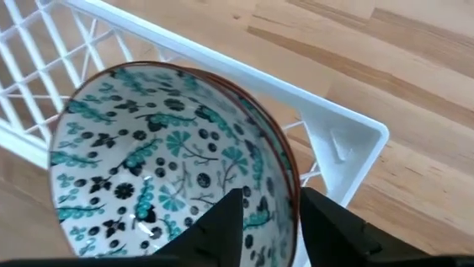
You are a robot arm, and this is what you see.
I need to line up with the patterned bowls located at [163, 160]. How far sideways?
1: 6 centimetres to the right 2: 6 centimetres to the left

2: 6 centimetres to the left

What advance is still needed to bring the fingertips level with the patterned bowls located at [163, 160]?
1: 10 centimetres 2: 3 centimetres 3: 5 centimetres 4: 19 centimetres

3: 5 centimetres

